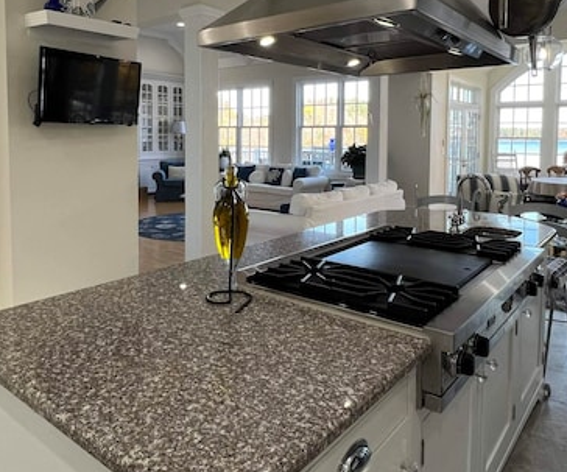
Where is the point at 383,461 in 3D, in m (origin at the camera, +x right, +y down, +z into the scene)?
(0.22, 0.47, 1.09)

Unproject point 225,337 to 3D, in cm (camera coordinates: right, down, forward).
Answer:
(-13, 24, 125)

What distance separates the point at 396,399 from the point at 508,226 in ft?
5.67

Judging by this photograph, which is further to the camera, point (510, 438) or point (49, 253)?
point (49, 253)

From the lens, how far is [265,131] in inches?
398

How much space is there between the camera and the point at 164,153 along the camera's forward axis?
35.5 feet

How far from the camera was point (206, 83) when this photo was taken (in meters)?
4.06

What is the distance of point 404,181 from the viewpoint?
6.84 metres

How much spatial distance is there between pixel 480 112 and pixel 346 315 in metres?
8.92

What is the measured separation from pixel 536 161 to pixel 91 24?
861cm

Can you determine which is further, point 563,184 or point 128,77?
point 563,184

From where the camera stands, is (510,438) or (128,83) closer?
(510,438)

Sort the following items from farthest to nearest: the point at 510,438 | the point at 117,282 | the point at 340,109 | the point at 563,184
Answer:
the point at 340,109 > the point at 563,184 > the point at 510,438 > the point at 117,282

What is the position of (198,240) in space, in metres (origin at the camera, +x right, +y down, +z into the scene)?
(-0.71, 0.02, 4.41)

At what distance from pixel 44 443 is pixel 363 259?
1082mm

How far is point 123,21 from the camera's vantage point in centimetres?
275

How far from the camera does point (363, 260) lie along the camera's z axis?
1.79m

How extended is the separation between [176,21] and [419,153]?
370cm

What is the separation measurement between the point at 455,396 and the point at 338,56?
4.51 ft

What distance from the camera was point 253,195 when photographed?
328 inches

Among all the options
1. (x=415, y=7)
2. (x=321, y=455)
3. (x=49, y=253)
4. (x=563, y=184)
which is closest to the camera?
(x=321, y=455)

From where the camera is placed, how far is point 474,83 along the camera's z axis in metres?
8.61

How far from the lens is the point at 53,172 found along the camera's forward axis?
2.63 m
